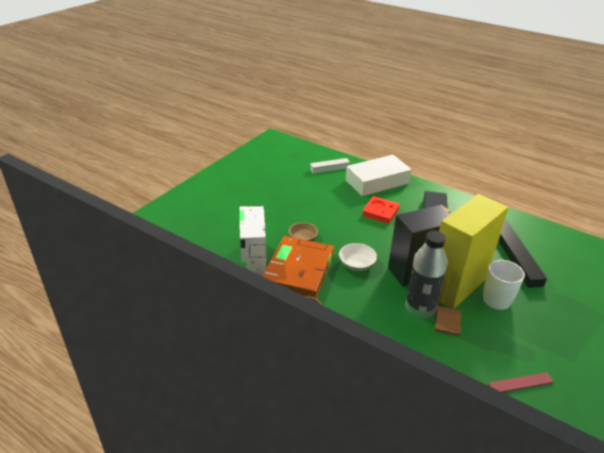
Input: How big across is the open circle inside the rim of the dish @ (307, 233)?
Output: 5.4 cm
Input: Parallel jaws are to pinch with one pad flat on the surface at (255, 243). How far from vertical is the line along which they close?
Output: 90°
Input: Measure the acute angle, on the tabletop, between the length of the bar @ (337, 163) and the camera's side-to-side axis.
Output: 18°
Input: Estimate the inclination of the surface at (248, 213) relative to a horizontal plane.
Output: 0°
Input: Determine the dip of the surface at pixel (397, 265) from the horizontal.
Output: 90°
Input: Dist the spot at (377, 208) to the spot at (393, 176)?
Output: 10.6 cm
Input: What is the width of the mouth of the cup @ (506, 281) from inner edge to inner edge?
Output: 5.5 cm
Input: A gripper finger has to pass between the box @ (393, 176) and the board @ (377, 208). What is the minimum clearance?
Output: 2.9 cm
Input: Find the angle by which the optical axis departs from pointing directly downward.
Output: 53°
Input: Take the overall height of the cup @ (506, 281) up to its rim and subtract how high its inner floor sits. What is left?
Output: 6.0 cm
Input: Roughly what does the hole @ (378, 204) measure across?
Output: 3.1 cm
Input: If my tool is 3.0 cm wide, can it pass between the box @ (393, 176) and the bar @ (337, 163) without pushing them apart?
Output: yes
